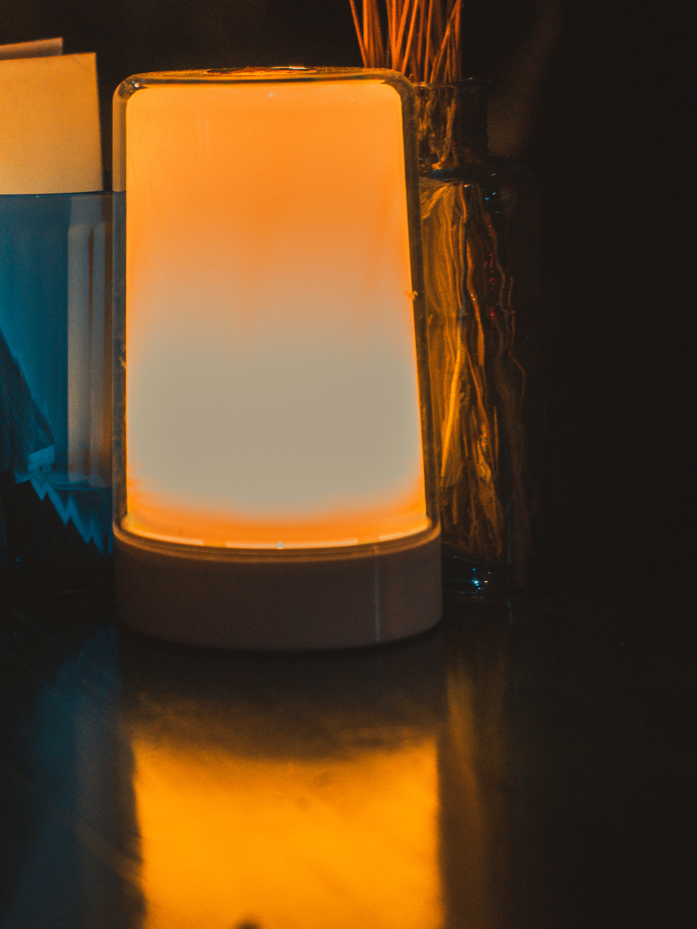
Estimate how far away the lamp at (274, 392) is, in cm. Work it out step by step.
Edges: (263, 70), (281, 649)
Actual span ≈ 17.7 cm
Span in the image = √((281 − 263)² + (649 − 70)²) = 579 px
Focal length ≈ 3360 px
Distance = focal length × actual span / span in the image = 3360 × 17.7 / 579 = 102.7 cm
